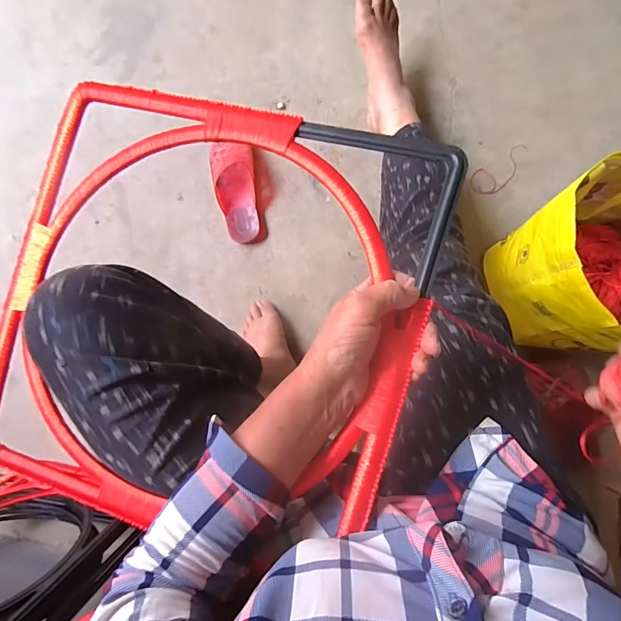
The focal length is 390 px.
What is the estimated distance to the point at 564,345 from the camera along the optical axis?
0.626m

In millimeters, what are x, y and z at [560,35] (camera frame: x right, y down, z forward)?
(463, -502, 762)

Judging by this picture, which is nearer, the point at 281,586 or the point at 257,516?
the point at 281,586

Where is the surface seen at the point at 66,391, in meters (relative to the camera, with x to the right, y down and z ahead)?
(-0.235, 0.080, 0.376)

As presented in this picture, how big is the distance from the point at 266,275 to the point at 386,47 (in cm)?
45.5

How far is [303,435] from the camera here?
30.9 cm

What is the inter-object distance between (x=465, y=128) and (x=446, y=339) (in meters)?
0.530

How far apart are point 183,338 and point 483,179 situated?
658 mm

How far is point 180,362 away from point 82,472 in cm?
16.1

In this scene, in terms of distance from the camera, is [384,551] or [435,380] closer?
[384,551]

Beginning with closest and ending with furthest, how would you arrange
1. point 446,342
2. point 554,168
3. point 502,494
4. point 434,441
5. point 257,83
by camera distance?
point 502,494 < point 434,441 < point 446,342 < point 554,168 < point 257,83

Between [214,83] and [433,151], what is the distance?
69.1 centimetres

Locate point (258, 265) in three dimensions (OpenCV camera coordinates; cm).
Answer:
(-10.7, -9.0, 83.3)

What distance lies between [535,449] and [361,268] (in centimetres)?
48.7

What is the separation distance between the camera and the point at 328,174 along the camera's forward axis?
1.217 ft

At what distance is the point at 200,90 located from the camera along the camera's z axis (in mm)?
877

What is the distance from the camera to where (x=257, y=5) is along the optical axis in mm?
883

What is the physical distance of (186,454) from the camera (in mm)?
372

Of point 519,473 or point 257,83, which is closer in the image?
point 519,473

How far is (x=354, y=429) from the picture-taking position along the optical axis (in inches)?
13.07

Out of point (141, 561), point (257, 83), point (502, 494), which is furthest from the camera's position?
point (257, 83)

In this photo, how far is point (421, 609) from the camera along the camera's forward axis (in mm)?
227

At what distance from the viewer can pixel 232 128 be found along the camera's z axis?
404 millimetres
